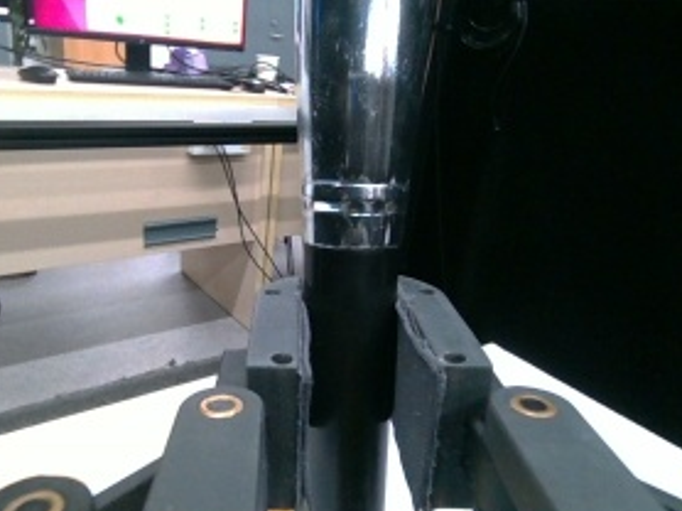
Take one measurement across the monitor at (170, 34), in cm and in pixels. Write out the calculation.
True span ≈ 57.3 cm
Opposite edges: (35, 34), (244, 34)
Span in pixels = 244 − 35 = 209 px
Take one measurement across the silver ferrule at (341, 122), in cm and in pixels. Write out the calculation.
True span ≈ 1.9 cm
Opposite edges: (300, 122), (415, 122)
Span in pixels = 415 − 300 = 115 px
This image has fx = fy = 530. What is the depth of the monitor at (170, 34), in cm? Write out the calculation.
Depth = focal length × true span ÷ span in pixels = 530 × 57.3 ÷ 209 = 145.3 cm
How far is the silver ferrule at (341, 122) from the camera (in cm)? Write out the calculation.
Depth = focal length × true span ÷ span in pixels = 530 × 1.9 ÷ 115 = 8.8 cm
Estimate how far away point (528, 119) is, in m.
1.239
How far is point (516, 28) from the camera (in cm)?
120.6
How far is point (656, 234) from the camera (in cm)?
106.1
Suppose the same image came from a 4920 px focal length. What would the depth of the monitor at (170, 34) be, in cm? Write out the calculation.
Depth = focal length × true span ÷ span in pixels = 4920 × 57.3 ÷ 209 = 1348.9 cm
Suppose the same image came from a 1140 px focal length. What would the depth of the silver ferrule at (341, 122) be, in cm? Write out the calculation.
Depth = focal length × true span ÷ span in pixels = 1140 × 1.9 ÷ 115 = 18.8 cm
